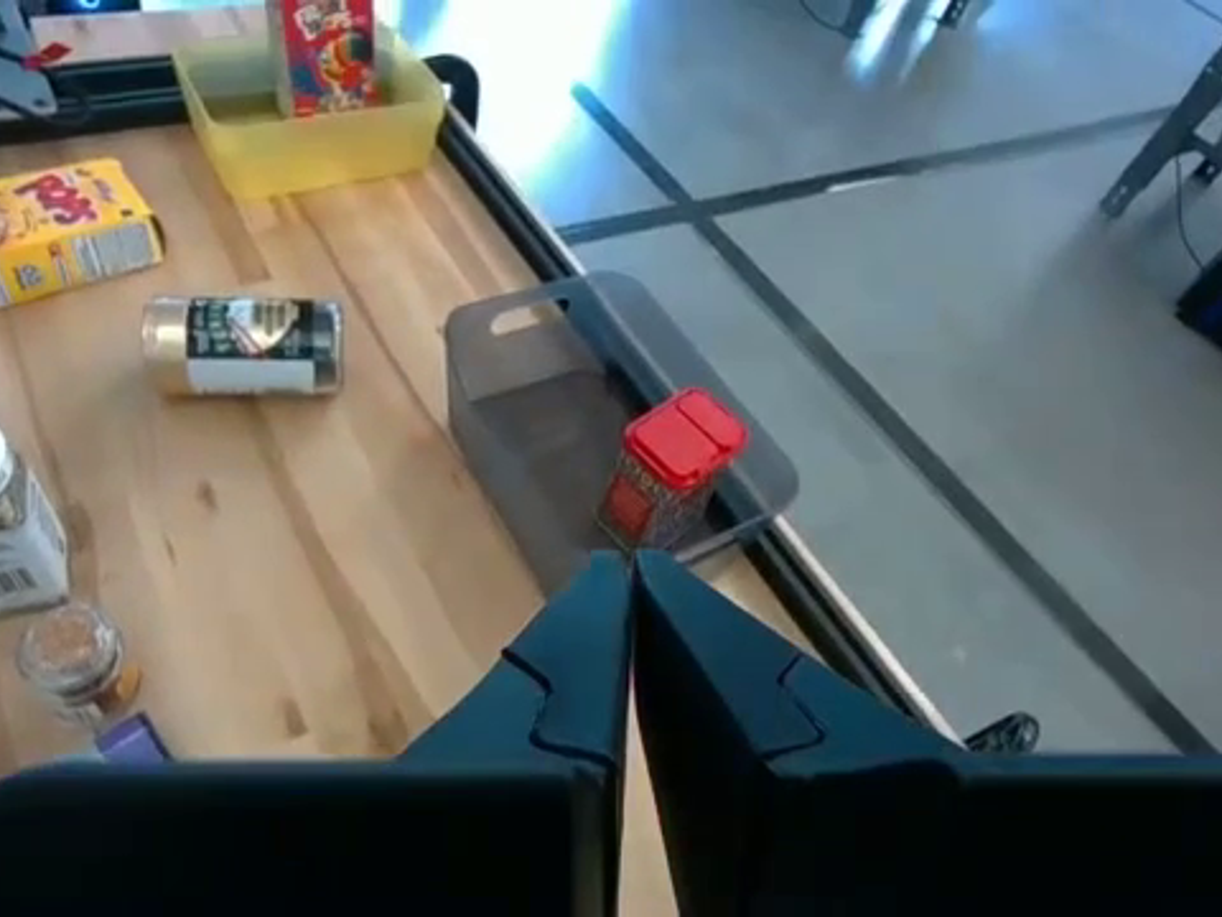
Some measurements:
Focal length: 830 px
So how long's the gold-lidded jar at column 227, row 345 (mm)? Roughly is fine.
110 mm
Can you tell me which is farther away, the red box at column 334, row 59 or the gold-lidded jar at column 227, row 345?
the red box
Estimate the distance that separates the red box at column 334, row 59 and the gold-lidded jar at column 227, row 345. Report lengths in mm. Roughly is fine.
310 mm
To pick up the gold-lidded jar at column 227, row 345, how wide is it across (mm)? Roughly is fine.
57 mm
